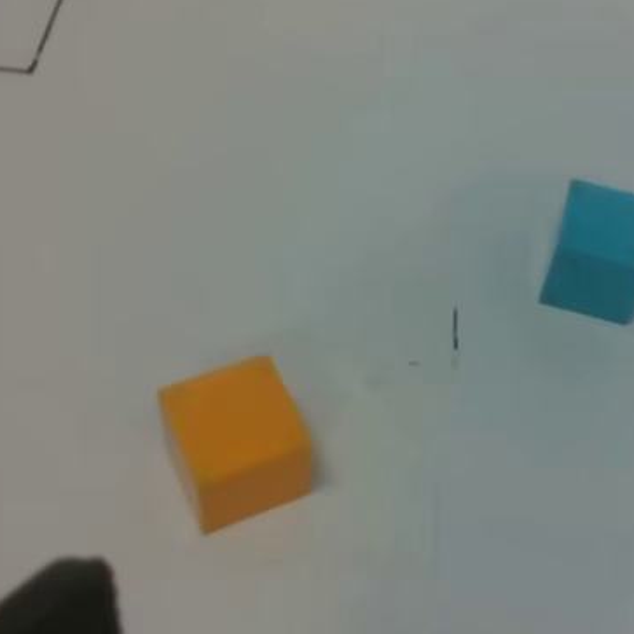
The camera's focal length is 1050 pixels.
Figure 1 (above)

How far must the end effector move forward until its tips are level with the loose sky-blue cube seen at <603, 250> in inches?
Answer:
12.4
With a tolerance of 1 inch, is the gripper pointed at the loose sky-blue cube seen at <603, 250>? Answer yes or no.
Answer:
no
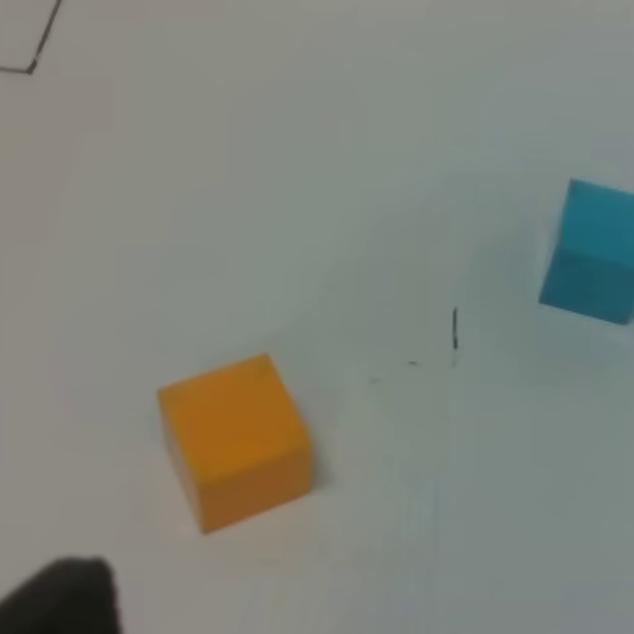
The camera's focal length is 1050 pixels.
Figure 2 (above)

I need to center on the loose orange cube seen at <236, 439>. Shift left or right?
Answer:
left
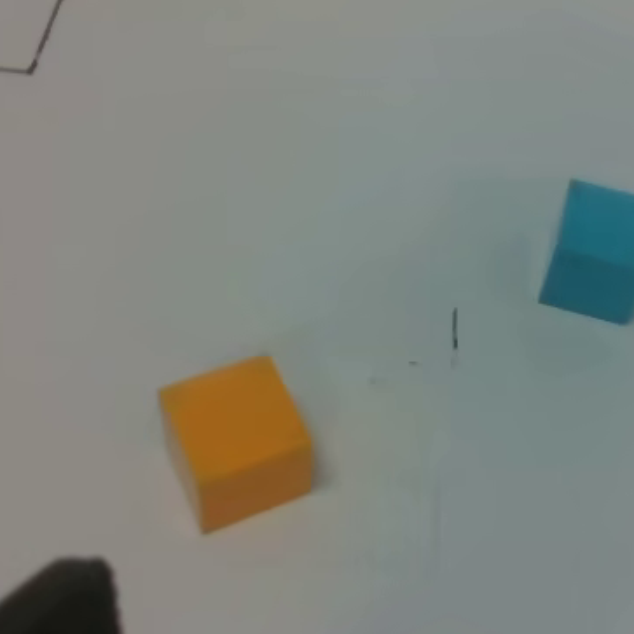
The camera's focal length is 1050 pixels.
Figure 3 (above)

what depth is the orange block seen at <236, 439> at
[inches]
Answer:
14.1
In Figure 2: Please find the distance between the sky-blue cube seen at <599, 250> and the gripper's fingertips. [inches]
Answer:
12.8
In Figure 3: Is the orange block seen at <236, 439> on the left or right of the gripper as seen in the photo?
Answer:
left
